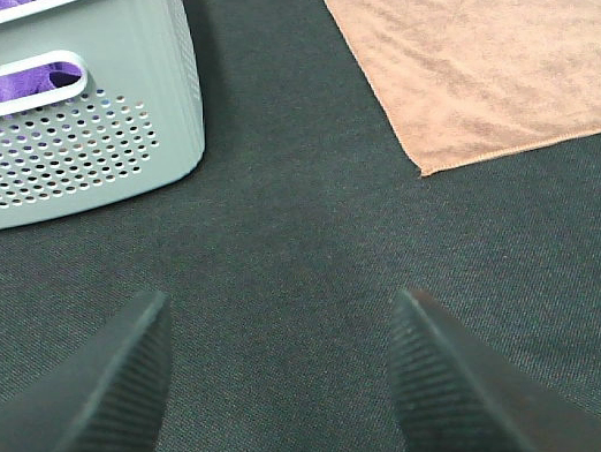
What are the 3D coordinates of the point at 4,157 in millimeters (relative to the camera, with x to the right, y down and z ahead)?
(-206, -48, 389)

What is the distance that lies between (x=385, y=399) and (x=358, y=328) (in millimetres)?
48

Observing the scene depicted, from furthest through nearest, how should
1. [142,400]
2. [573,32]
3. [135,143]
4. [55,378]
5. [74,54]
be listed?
1. [573,32]
2. [135,143]
3. [74,54]
4. [142,400]
5. [55,378]

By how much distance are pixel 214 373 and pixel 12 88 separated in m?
0.27

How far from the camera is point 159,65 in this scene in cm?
37.5

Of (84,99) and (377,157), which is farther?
(377,157)

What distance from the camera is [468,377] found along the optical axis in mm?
88

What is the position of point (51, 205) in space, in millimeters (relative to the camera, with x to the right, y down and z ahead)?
(-194, -16, 439)

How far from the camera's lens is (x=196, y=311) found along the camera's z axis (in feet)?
1.32

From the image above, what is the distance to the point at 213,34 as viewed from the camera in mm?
595

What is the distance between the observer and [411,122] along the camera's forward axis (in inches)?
19.52

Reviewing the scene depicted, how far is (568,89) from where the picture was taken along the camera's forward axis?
19.86 inches

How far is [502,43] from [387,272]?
0.928 ft

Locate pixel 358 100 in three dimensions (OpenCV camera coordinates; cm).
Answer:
(5.4, -11.5, 51.7)

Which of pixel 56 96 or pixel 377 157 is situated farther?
pixel 377 157

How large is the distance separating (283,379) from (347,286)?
0.08 meters

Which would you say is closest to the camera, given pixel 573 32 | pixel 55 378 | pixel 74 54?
pixel 55 378

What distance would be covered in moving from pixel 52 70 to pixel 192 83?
0.350 ft

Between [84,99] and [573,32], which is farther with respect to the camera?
[573,32]

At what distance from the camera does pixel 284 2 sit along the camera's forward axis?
61.8 cm

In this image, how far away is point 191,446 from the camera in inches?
13.83

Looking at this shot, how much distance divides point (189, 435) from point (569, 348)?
0.24 metres

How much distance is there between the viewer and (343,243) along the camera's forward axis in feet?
1.40
